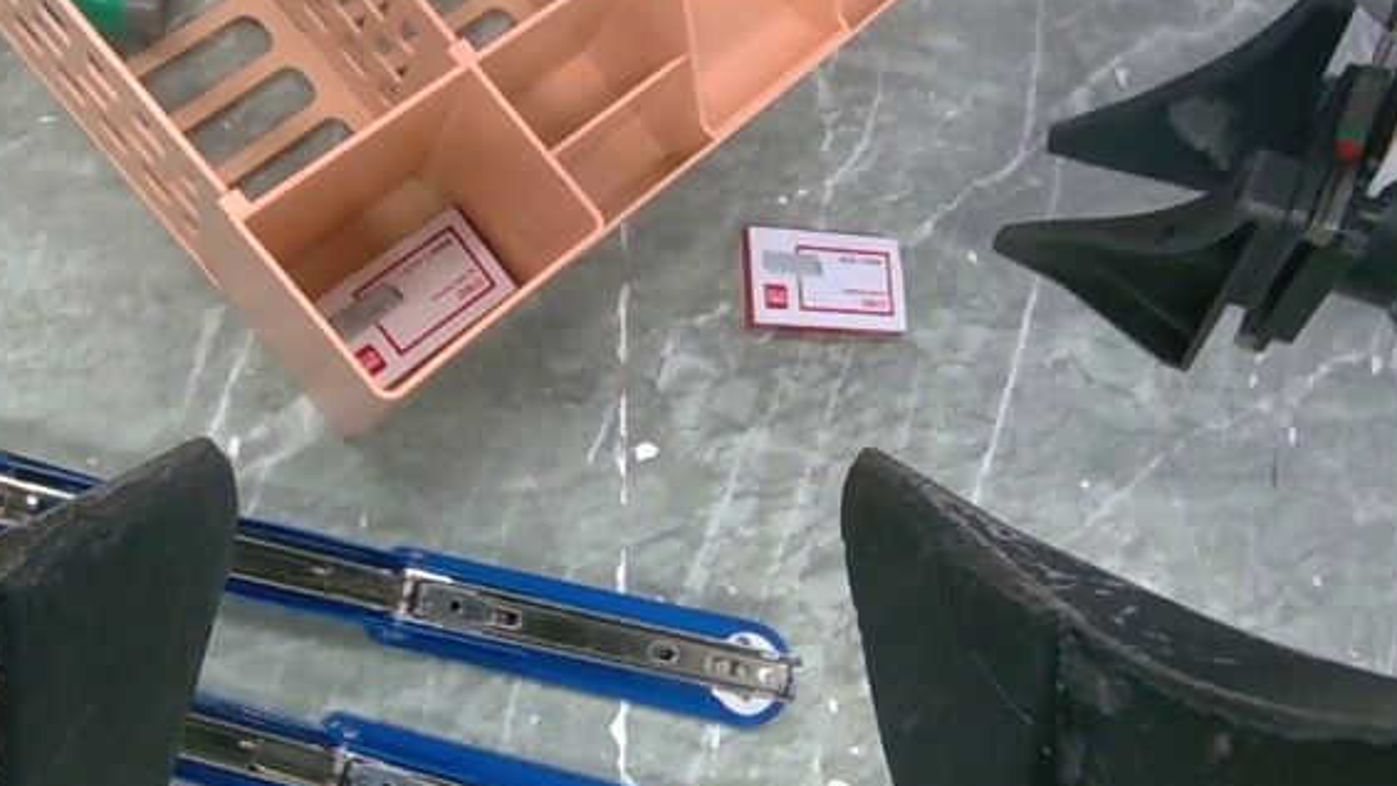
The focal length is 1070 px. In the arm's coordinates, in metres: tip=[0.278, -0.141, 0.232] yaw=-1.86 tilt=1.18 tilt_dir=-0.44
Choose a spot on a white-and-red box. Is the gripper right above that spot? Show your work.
White-and-red box: at (431, 285)
Spot straight below the gripper: (345, 552)
Gap right in the image ~ 0.024 m
Gap up in the image ~ 0.091 m
Image right, in the arm's axes = (cos(yaw), sin(yaw)) = (cos(-1.86), sin(-1.86)) = (-0.285, -0.958)
Image up, in the arm's axes = (-sin(yaw), cos(yaw)) = (0.958, -0.285)
Move = gap right * image right + gap up * image up = 0.024 * (-0.285, -0.958) + 0.091 * (0.958, -0.285) = (0.080, -0.049) m
Goal = tip + move = (0.278, -0.141) + (0.080, -0.049) = (0.358, -0.190) m
Distance to move = sqrt(0.080**2 + (-0.049)**2) = 0.094 m
Lined up (within 0.02 m)? 0.094 >= 0.02, so no
